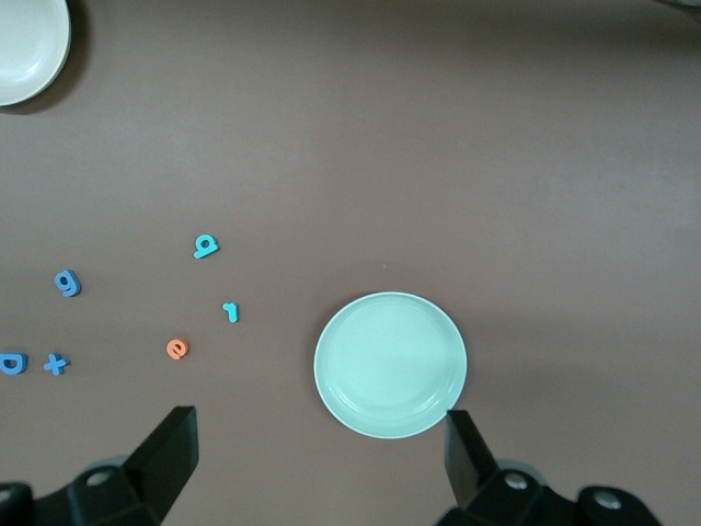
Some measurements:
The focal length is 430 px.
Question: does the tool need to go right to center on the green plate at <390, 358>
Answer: yes

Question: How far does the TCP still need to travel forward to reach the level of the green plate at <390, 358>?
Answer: roughly 15.5 in

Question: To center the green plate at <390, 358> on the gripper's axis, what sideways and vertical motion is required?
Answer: right: 2.5 in, down: 4.4 in

